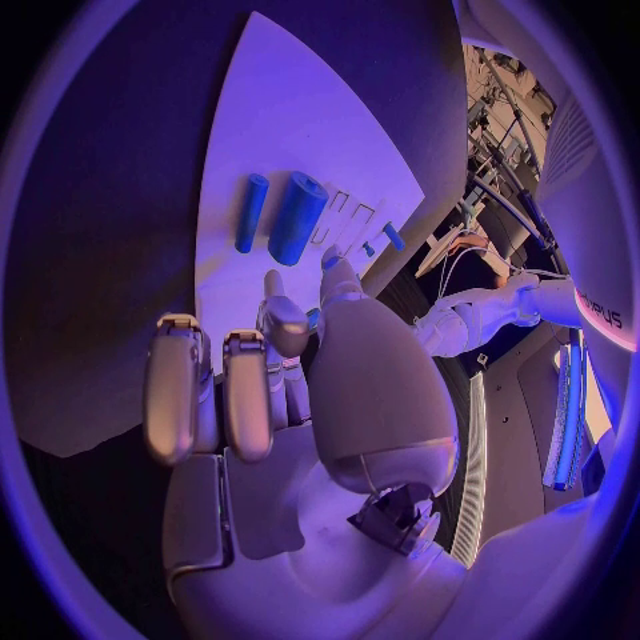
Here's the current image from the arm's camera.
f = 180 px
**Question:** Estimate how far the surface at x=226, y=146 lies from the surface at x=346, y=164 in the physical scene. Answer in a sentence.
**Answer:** My estimate is 11.1cm.

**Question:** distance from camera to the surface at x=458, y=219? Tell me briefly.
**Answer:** Close to 117.1cm.

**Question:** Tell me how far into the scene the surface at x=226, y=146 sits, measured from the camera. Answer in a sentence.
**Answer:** I'd estimate 7.9cm.

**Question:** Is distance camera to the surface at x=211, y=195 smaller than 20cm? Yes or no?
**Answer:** Yes

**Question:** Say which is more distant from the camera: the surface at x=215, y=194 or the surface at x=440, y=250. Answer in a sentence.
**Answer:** It's the surface at x=440, y=250.

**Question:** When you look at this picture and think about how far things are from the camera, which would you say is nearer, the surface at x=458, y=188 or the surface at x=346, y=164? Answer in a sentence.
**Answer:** The surface at x=346, y=164 sits closer.

